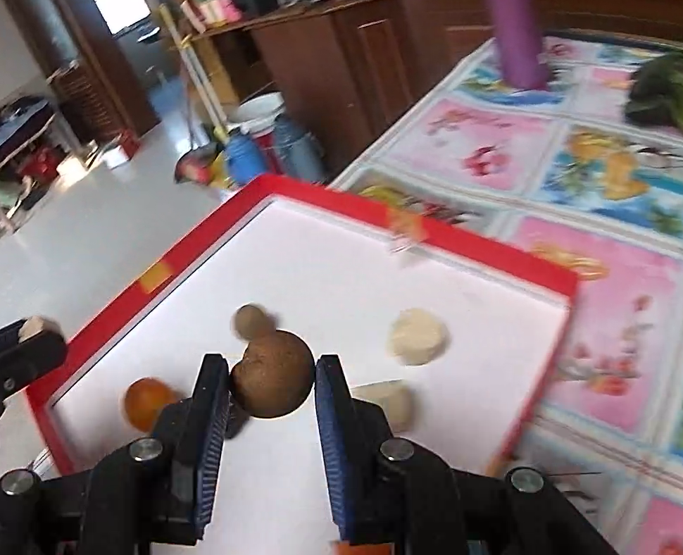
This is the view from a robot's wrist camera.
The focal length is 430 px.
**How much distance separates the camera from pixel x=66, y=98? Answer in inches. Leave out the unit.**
136.7

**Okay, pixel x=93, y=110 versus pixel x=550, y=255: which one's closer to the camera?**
pixel x=550, y=255

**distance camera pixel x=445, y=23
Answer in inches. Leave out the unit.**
46.6

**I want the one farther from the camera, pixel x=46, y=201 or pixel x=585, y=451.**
pixel x=46, y=201

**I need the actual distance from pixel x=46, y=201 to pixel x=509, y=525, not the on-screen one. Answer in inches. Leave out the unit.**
150.9

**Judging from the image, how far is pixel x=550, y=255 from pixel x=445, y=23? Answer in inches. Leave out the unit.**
48.2

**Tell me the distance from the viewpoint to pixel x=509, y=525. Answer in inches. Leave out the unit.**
2.4

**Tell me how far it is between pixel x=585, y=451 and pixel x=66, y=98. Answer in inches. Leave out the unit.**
187.2

